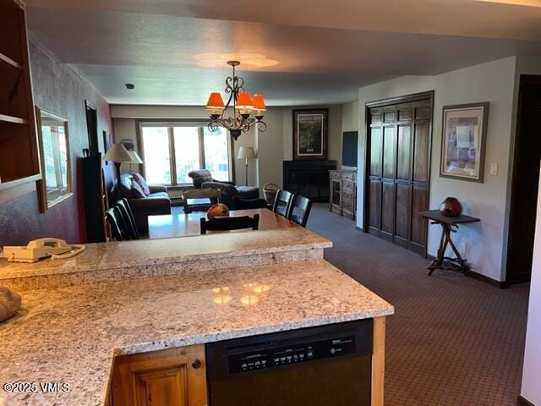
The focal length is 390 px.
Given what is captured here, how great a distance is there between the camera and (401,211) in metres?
5.39

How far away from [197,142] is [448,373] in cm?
824

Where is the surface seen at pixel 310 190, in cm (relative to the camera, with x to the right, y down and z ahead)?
(99, -30, 952)

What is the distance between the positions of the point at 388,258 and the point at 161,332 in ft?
13.6

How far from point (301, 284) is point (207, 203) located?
346 cm

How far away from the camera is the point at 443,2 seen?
5.92ft

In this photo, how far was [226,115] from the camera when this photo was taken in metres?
9.15

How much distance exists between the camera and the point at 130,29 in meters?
2.67

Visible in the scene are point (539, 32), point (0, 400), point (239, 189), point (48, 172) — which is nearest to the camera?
point (0, 400)

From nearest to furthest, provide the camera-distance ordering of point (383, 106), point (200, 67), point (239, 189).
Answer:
point (200, 67) → point (383, 106) → point (239, 189)

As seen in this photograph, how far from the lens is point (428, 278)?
419 centimetres

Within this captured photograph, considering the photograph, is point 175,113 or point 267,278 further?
point 175,113

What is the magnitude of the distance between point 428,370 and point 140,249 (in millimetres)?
1979

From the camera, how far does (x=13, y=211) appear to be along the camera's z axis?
2182 mm

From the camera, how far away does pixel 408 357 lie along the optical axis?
8.76ft

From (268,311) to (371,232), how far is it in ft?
16.6

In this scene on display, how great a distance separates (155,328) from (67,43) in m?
2.68

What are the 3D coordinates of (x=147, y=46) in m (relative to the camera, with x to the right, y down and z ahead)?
(-0.99, -1.26, 3.11)

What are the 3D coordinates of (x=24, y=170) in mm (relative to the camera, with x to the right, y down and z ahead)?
(-1082, -143, 1695)

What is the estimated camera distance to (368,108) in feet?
19.8

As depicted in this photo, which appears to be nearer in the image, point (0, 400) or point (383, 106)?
point (0, 400)

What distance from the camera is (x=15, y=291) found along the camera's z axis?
1568mm
